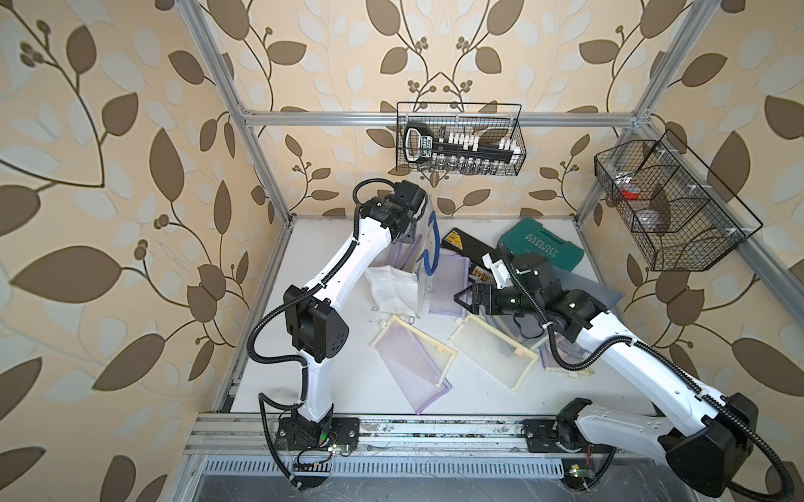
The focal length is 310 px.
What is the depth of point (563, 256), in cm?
105.5
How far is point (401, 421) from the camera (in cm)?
78.6
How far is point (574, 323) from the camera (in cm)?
50.9
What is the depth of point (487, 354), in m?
0.885
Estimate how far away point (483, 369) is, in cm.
85.8
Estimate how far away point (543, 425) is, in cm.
76.6
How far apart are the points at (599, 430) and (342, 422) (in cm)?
57.0
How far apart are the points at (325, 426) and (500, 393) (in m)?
0.451
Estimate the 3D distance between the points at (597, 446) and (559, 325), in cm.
44.9
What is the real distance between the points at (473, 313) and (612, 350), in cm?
25.5
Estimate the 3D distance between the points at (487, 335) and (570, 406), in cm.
27.6
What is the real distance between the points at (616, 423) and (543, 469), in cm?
25.6
